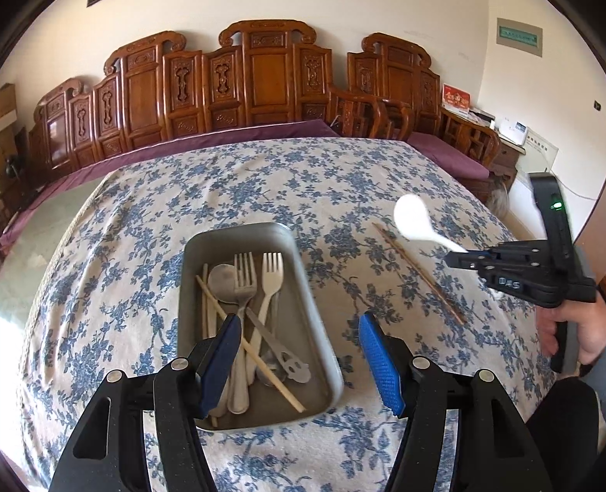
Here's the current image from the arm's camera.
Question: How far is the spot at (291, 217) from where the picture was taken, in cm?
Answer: That's 37.4 cm.

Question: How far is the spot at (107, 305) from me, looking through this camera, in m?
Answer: I'd estimate 0.231 m.

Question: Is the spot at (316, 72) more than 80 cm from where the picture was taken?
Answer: Yes

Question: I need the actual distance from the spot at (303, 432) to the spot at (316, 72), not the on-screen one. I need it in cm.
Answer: Approximately 144.6 cm.

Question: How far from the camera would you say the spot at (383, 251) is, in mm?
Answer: It's 329 mm away.

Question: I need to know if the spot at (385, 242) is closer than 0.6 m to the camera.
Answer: Yes

